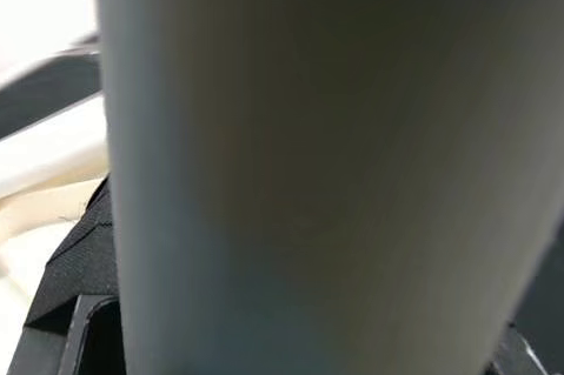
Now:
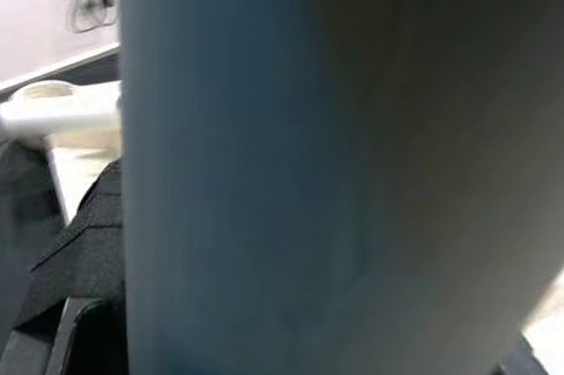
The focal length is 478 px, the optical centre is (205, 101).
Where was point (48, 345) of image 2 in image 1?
on the gripper
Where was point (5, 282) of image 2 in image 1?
out of view
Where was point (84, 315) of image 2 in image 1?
on the gripper
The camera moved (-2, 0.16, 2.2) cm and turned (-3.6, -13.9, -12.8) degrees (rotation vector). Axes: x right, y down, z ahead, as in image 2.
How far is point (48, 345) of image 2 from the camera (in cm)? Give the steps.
In image 1: it moves with the camera, so can't triangulate
Estimated depth ≈ 6.2 cm
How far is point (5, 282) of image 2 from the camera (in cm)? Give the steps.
In image 1: out of view, so can't triangulate
Estimated depth ≈ 28.1 cm
